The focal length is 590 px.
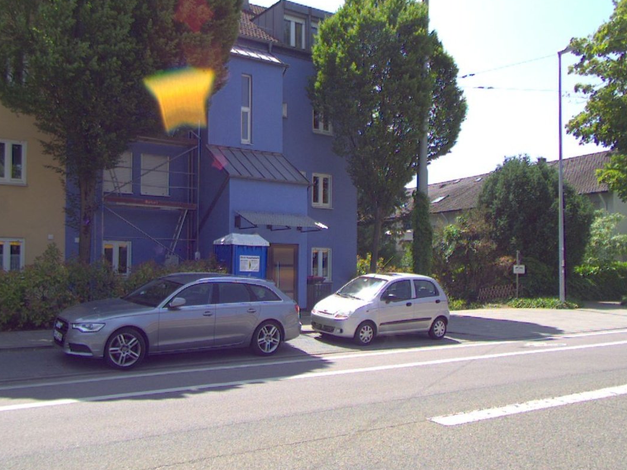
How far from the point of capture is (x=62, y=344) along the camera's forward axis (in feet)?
30.0

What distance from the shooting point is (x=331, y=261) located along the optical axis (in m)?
22.8

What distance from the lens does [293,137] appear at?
21932mm

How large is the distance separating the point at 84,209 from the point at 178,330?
6.29 metres

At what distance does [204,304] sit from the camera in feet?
34.0

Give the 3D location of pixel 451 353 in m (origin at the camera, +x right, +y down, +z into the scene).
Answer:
(2.50, 2.09, 11.11)

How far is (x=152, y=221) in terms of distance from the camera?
18317 millimetres

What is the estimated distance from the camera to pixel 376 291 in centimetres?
1346

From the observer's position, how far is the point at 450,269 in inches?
1273

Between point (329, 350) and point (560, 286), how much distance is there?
20348 millimetres

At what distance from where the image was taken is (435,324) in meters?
14.6

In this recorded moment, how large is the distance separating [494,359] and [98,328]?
6.54 metres

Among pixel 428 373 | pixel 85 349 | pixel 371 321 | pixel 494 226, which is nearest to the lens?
pixel 428 373

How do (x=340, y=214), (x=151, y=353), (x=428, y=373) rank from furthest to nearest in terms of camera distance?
(x=340, y=214) → (x=151, y=353) → (x=428, y=373)

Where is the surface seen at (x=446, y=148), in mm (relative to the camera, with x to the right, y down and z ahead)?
(4650, -2957, 21834)

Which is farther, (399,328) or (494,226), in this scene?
(494,226)

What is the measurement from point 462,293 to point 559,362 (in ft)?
67.4

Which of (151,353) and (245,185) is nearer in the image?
(151,353)

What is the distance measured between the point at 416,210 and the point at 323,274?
440cm

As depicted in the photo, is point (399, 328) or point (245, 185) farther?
point (245, 185)

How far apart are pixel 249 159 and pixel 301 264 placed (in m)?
3.62

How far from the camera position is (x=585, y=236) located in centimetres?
3261

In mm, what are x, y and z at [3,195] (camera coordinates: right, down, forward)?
(-8756, -1086, 15605)
